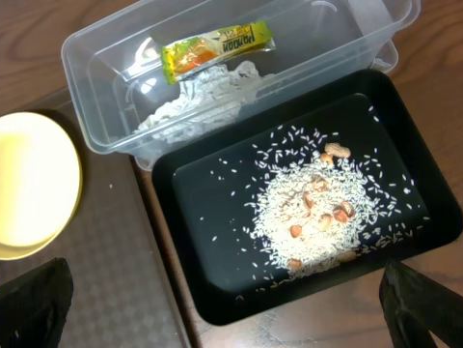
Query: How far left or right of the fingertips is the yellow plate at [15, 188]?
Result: Left by 0.275 m
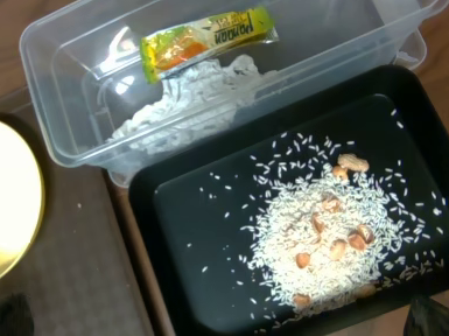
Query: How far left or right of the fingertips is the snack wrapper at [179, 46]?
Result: Left by 0.036 m
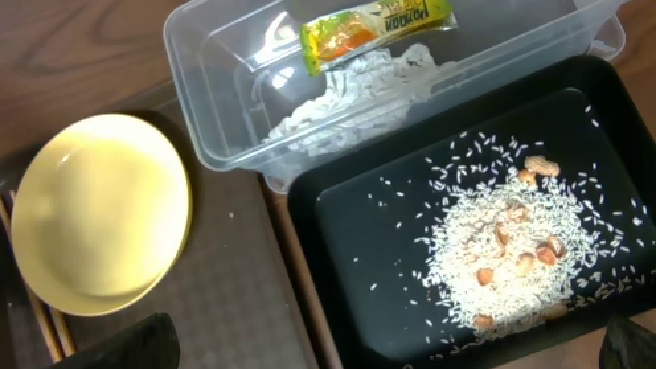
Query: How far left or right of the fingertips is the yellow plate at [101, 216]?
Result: Left by 0.275 m
